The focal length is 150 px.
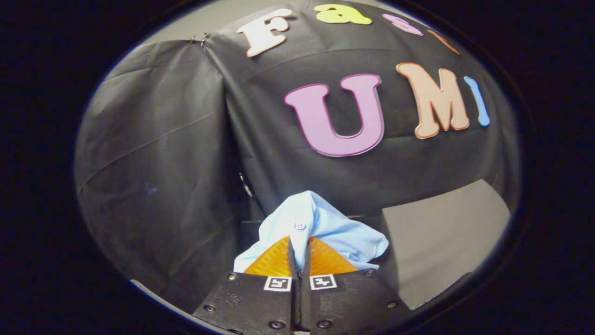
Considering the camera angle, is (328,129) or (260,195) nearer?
(328,129)

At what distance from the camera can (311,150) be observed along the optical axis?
49.6 centimetres

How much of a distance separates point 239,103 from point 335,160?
411mm

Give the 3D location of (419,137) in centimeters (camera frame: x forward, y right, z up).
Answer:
(33.8, 35.0, 12.3)

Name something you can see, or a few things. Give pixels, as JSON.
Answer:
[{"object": "light blue shirt", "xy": [321, 228]}, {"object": "grey flat panel", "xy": [442, 232]}]

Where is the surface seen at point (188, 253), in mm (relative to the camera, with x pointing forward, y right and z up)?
(280, -321, -261)

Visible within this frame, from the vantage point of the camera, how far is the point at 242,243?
1.495 feet

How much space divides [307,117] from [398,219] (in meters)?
0.405

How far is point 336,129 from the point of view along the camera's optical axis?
0.436 meters

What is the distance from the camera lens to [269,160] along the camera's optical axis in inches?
21.33

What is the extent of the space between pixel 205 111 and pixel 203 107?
24 mm

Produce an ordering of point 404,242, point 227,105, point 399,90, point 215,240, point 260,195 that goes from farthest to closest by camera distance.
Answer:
point 260,195, point 227,105, point 215,240, point 399,90, point 404,242

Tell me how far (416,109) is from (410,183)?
0.288m

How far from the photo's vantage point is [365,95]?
34.5 cm

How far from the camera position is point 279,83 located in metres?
0.411

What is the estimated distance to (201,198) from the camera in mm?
367

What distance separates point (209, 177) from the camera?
0.398m

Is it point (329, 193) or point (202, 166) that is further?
point (329, 193)
